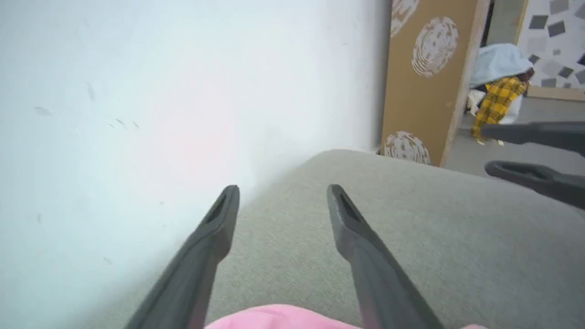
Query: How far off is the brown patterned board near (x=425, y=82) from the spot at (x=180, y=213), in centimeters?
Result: 94.0 cm
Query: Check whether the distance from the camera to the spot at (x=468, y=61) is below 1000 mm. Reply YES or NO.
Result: YES
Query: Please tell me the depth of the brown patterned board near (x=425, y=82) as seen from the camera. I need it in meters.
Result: 0.854 m
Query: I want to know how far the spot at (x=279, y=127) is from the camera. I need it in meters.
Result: 0.607 m
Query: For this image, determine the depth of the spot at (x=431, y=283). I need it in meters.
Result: 0.237 m
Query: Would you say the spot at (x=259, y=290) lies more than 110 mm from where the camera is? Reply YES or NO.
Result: YES
